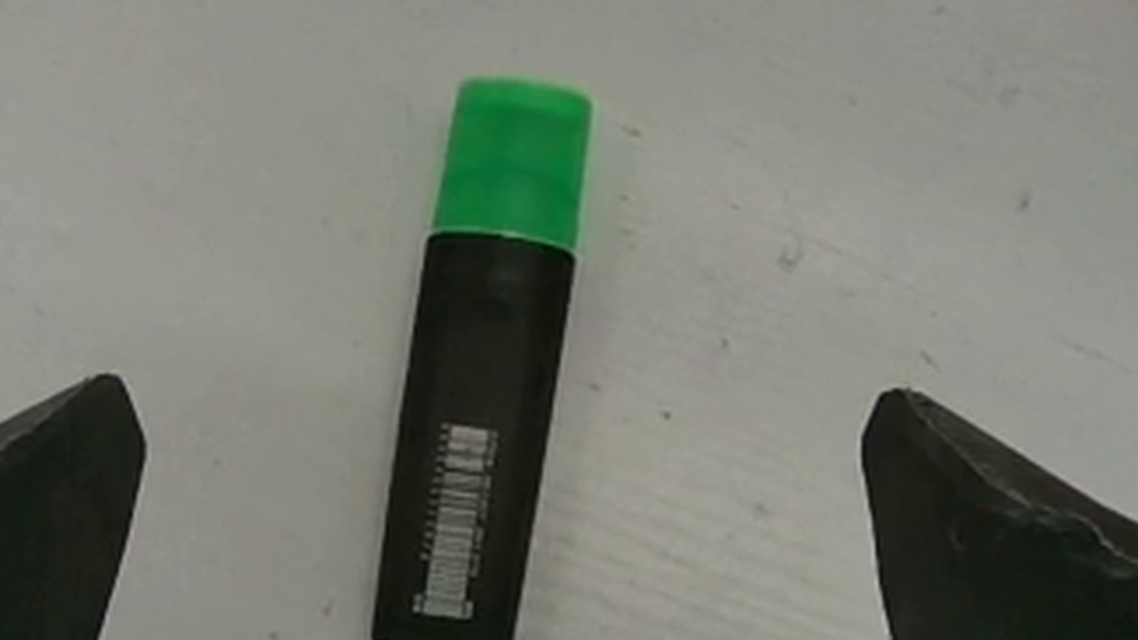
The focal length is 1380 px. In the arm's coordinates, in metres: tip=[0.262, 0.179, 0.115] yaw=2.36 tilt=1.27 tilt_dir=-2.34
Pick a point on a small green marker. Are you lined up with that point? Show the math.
Small green marker: at (509, 201)
Where the gripper would land if lowered straight down: (530, 571)
Gap right in the image: about -0.005 m
Gap up in the image: about 0.064 m
Image right, in the arm's axes = (cos(yaw), sin(yaw)) = (cos(2.36), sin(2.36)) = (-0.710, 0.704)
Image up, in the arm's axes = (-sin(yaw), cos(yaw)) = (-0.704, -0.710)
Move = gap right * image right + gap up * image up = -0.005 * (-0.710, 0.704) + 0.064 * (-0.704, -0.710) = (-0.042, -0.049) m
Target = tip + move = (0.262, 0.179) + (-0.042, -0.049) = (0.220, 0.130) m
Length of the move = sqrt((-0.042)^2 + (-0.049)^2) = 0.065 m
Lined up (within 0.02 m)? 0.065 >= 0.02, so no
